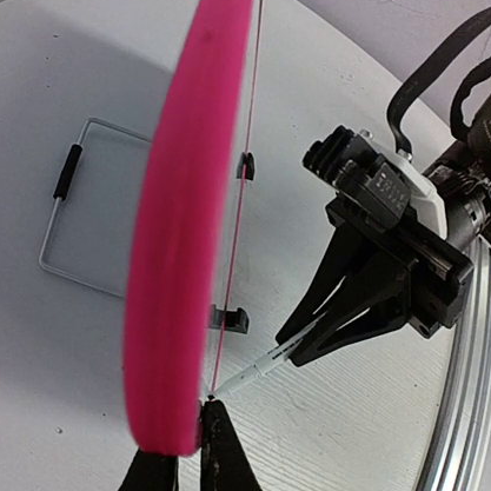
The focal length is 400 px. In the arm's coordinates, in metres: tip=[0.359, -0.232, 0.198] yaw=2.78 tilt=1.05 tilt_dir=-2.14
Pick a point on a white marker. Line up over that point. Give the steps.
White marker: pixel (278, 356)
Going straight down, the gripper lands at: (102, 425)
Gap right in the image: about 0.084 m
Gap up in the image: about 0.039 m
Image right, in the arm's axes = (cos(yaw), sin(yaw)) = (cos(2.78), sin(2.78)) = (-0.935, 0.354)
Image up, in the arm's axes = (-sin(yaw), cos(yaw)) = (-0.354, -0.935)
Move = gap right * image right + gap up * image up = 0.084 * (-0.935, 0.354) + 0.039 * (-0.354, -0.935) = (-0.092, -0.007) m
Target = tip + move = (0.359, -0.232) + (-0.092, -0.007) = (0.267, -0.239) m
Distance to move = sqrt((-0.092)^2 + (-0.007)^2) = 0.092 m
Already lined up (within 0.02 m)? 0.092 >= 0.02, so no
